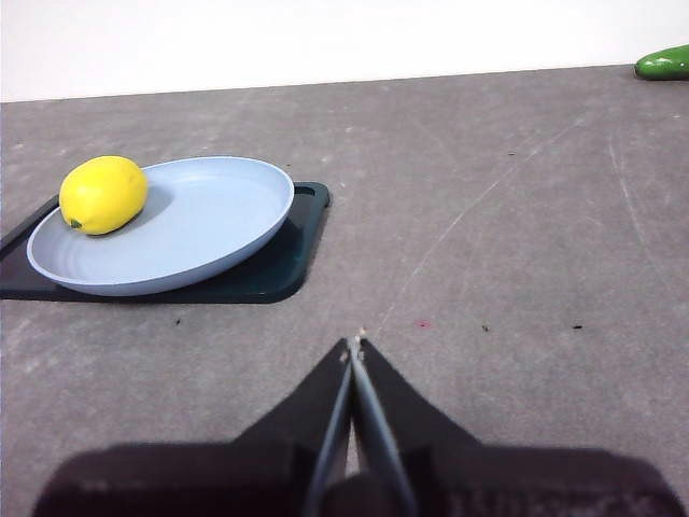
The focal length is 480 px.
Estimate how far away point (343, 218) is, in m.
0.41
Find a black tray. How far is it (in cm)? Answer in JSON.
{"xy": [271, 275], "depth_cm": 34.4}
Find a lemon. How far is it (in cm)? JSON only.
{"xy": [103, 193], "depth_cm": 37.6}
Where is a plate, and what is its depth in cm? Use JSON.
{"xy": [213, 209], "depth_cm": 42.0}
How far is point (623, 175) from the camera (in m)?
0.43
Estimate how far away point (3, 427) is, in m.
0.26
